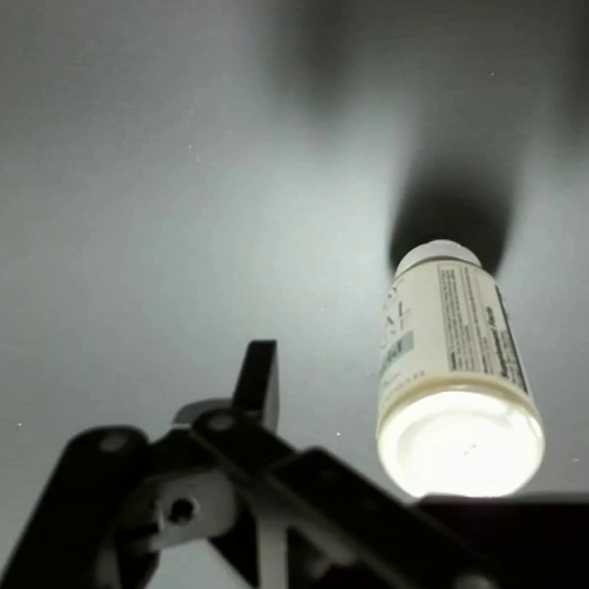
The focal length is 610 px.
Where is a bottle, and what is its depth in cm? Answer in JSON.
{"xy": [458, 422], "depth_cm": 17.7}
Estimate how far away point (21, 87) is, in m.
0.248
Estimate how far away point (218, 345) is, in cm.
30.5
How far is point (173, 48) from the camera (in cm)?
23.5
